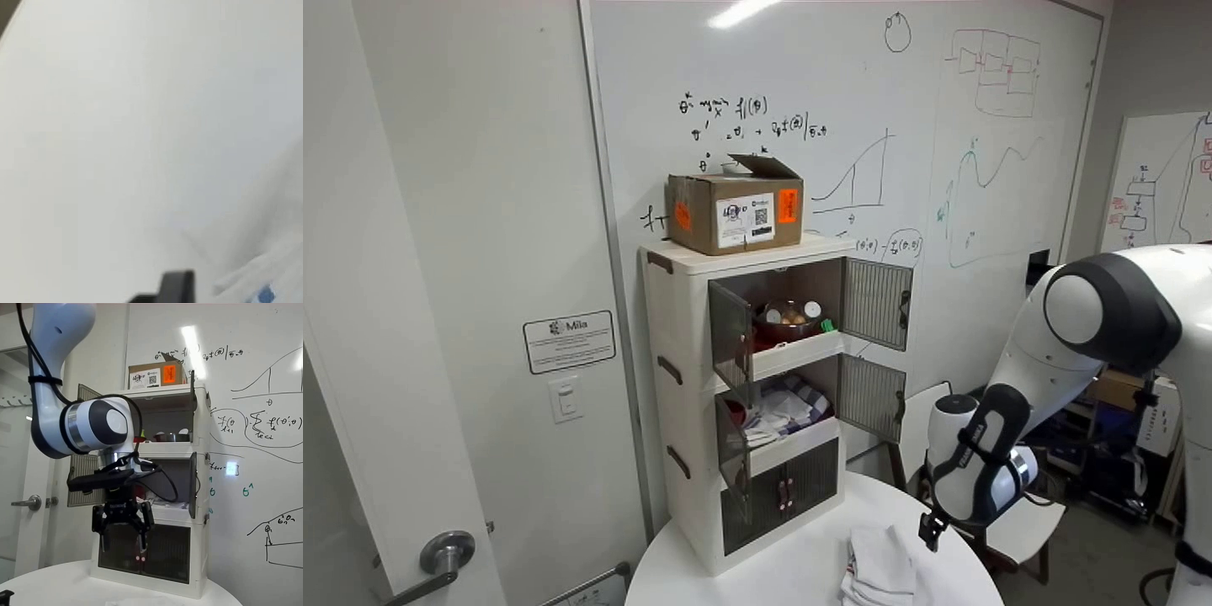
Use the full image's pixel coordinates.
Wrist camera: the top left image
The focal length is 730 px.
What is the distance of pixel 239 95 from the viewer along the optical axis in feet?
1.35

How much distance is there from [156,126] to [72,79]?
5.5 centimetres

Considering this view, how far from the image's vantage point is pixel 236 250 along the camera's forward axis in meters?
0.42

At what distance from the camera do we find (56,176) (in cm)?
46.2

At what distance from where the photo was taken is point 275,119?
0.41 m

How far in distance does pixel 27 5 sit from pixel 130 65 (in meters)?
0.07

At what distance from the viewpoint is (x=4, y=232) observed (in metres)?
0.48

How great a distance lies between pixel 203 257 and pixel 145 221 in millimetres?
43

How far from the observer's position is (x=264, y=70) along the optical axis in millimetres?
404

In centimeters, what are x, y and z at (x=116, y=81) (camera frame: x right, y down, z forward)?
(-1.8, -4.0, 43.1)

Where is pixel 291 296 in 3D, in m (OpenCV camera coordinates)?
(0.077, 0.080, 0.393)

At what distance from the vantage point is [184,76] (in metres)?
0.42

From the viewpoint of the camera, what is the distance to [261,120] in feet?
1.35

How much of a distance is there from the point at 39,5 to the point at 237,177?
14.7 centimetres

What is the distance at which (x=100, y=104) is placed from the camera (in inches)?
17.28

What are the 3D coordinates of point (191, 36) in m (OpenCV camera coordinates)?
(0.023, -0.063, 0.411)

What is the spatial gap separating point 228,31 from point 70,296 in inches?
8.05

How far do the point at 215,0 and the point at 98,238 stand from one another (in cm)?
16.6
